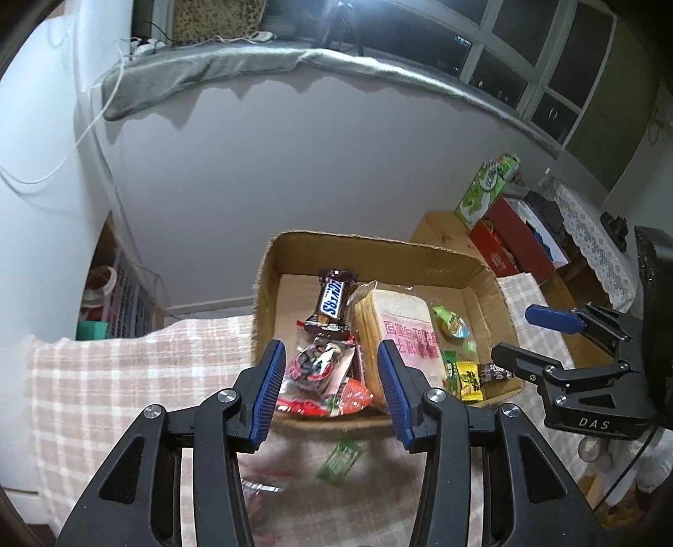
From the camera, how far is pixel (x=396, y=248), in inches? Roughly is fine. Close to 10 in.
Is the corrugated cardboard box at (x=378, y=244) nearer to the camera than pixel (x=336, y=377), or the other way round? It's pixel (x=336, y=377).
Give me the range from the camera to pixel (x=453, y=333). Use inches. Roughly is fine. Its depth is about 10 in.
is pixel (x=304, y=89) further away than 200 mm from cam Yes.
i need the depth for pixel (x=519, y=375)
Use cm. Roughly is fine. Its depth is about 13 cm.
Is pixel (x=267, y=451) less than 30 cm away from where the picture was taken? Yes.
